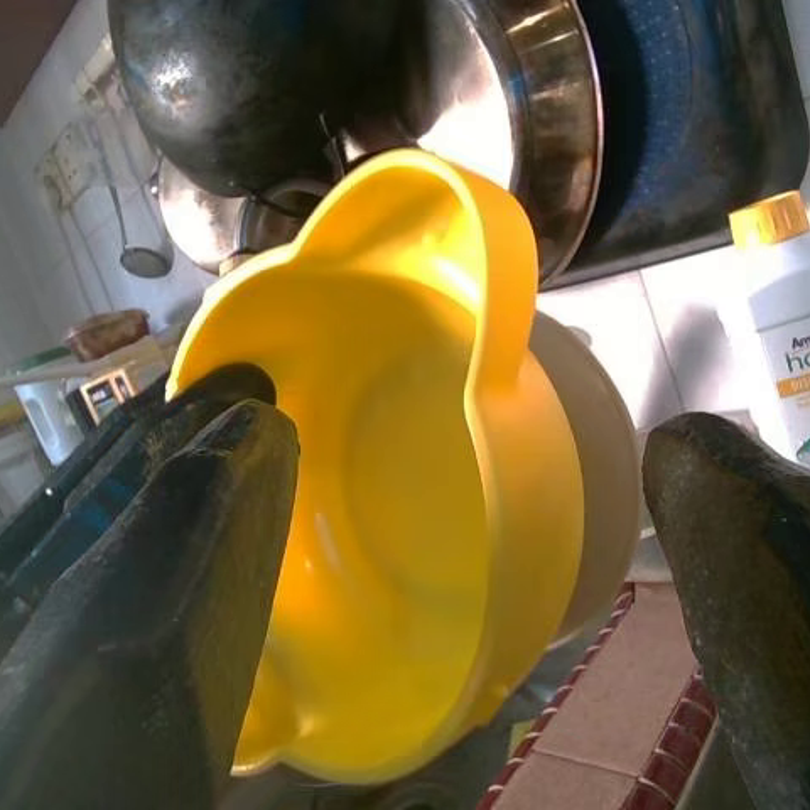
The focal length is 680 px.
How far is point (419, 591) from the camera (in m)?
0.170
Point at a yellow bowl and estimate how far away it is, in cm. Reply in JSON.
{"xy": [375, 549], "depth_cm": 18.2}
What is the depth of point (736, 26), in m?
0.399
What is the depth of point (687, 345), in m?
0.530
